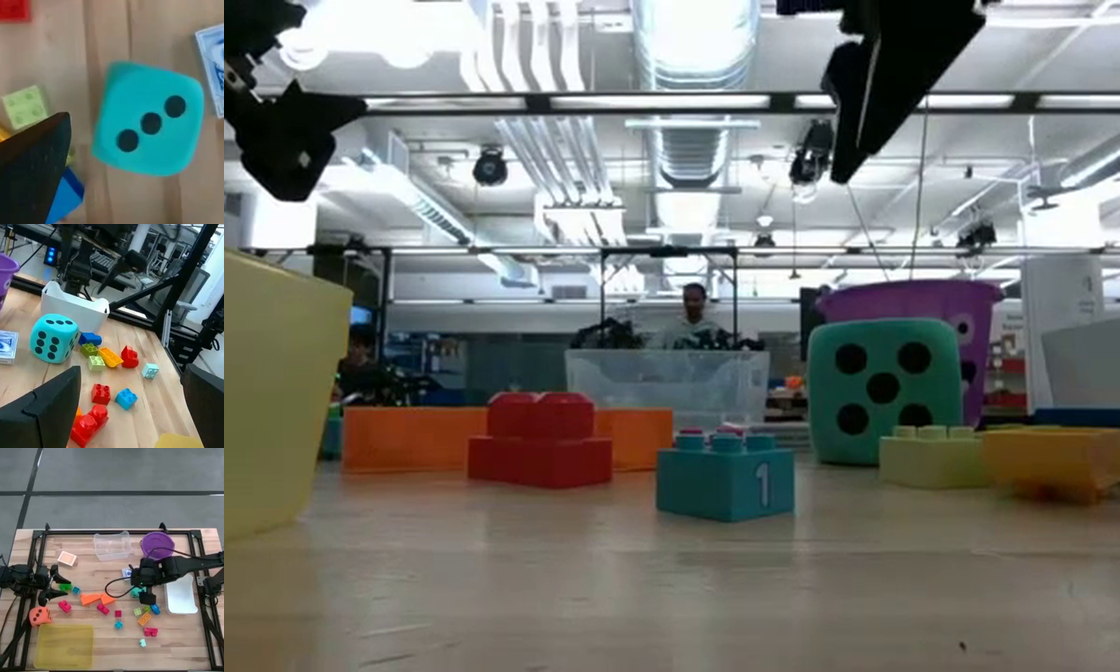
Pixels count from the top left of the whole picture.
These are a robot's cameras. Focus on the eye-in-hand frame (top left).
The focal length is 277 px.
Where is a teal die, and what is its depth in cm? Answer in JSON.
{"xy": [148, 130], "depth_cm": 20.9}
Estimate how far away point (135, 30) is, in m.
0.287
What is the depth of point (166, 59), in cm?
29.3
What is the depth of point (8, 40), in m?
0.267
